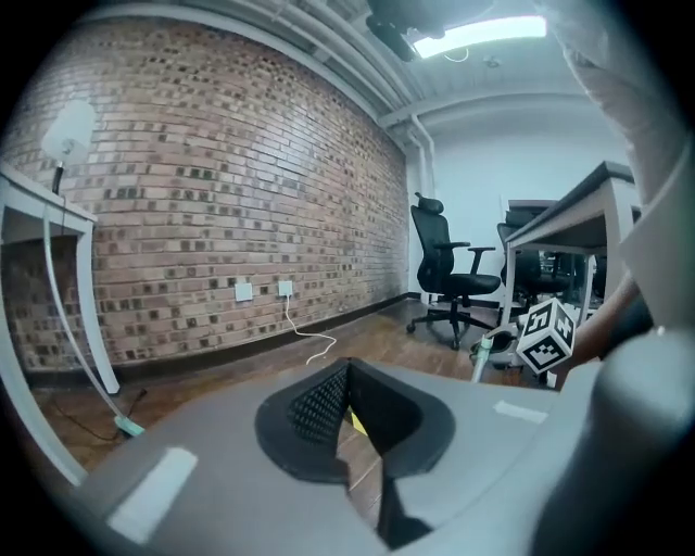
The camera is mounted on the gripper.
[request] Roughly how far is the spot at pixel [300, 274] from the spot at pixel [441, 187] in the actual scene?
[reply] approximately 219.5 cm
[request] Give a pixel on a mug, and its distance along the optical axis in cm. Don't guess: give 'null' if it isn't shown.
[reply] null
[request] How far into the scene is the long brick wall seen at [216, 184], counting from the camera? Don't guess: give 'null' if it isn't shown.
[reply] approximately 63.7 cm
